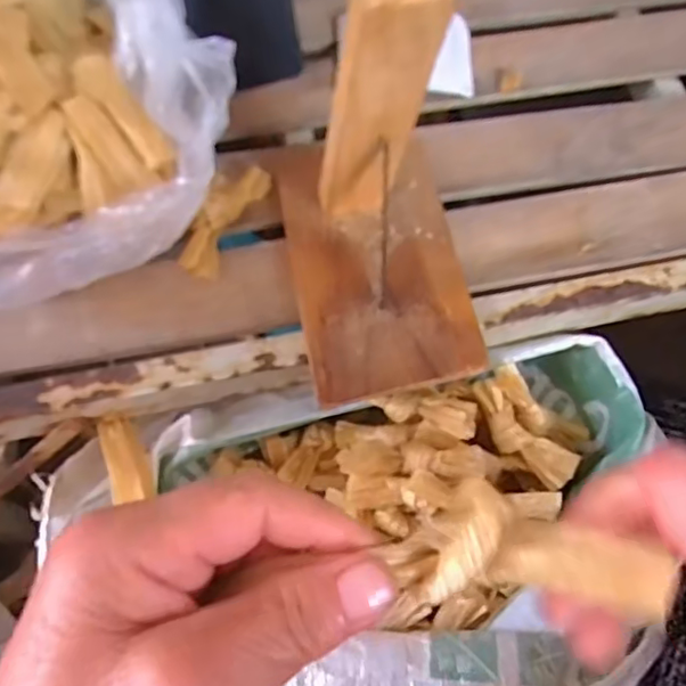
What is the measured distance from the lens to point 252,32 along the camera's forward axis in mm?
434

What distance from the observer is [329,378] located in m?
0.37

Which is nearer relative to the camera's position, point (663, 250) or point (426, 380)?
point (426, 380)

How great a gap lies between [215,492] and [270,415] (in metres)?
0.23

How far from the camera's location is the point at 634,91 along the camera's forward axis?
1.707 ft

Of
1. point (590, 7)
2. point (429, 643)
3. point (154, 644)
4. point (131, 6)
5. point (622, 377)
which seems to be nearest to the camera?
point (154, 644)

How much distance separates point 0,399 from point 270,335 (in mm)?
154

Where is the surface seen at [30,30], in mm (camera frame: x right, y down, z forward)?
(-190, -190, 396)

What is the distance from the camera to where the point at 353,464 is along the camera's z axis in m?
0.38

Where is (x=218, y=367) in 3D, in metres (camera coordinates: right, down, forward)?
(-0.072, 0.014, 0.381)

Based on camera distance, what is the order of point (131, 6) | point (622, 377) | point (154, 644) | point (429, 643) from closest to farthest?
point (154, 644) < point (429, 643) < point (131, 6) < point (622, 377)

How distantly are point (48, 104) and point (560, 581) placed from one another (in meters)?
0.36

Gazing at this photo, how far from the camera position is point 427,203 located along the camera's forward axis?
0.42 m

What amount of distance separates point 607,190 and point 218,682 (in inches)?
15.68

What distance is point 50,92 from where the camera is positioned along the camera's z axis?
374 millimetres

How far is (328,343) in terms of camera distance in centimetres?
37.6

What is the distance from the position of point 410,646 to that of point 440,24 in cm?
27.6

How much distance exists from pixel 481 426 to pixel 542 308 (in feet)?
0.28

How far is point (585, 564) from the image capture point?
6.92 inches

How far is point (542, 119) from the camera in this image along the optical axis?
17.86 inches

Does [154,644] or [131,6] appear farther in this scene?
[131,6]

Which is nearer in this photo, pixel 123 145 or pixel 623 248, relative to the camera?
pixel 123 145

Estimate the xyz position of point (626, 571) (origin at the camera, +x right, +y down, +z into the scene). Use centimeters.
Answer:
(7.5, 6.1, 17.4)
